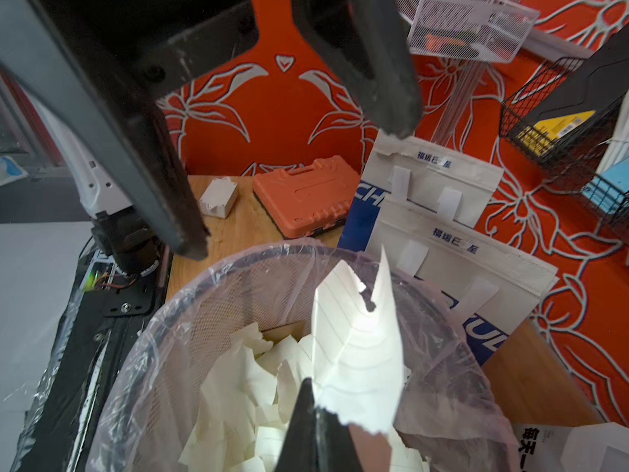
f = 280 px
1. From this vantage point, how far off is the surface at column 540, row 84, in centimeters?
55.5 cm.
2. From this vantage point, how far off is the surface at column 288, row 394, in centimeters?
25.5 cm.
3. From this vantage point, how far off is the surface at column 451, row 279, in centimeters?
34.6 cm.
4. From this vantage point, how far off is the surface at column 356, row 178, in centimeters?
71.3 cm.
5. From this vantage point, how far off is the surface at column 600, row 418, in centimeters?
47.1 cm.
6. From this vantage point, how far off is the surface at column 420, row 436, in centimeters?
23.2 cm.
